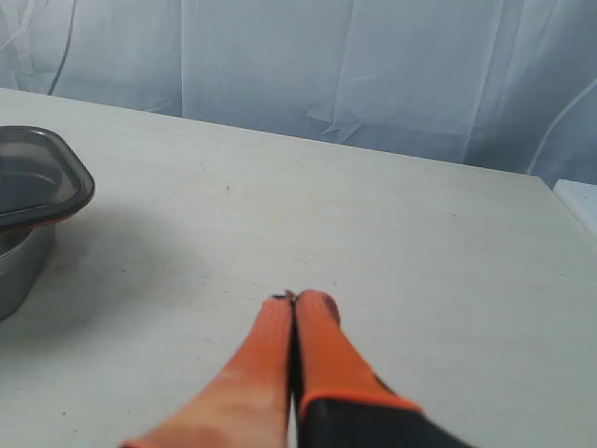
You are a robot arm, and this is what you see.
Quick one: depth of the spot at pixel 216,38?
70 centimetres

Determine whether the spot at pixel 563,402 is positioned farther from the camera than the spot at pixel 277,175.
no

How much distance separates the camera from the spot at pixel 24,17?
71 centimetres

depth of the spot at pixel 378,91
71 centimetres

